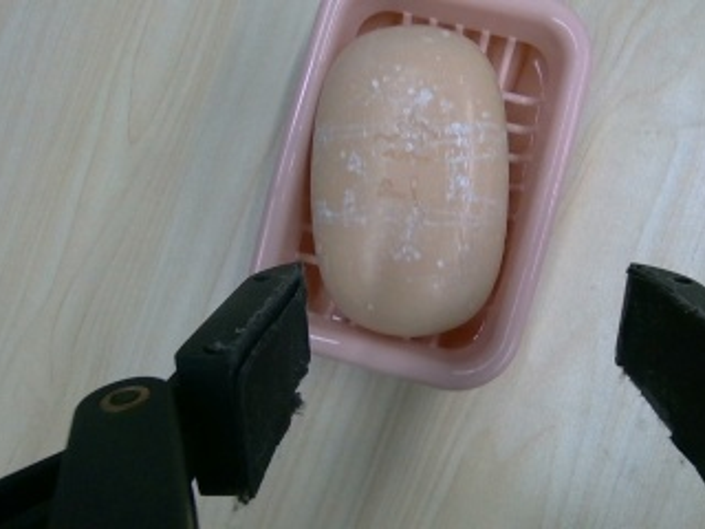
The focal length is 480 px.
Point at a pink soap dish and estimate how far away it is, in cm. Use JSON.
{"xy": [527, 34], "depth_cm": 14.8}
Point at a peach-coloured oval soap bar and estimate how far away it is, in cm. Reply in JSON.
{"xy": [408, 201], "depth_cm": 13.0}
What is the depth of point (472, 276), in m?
0.13
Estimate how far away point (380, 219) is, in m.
0.13
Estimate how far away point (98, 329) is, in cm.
18.0
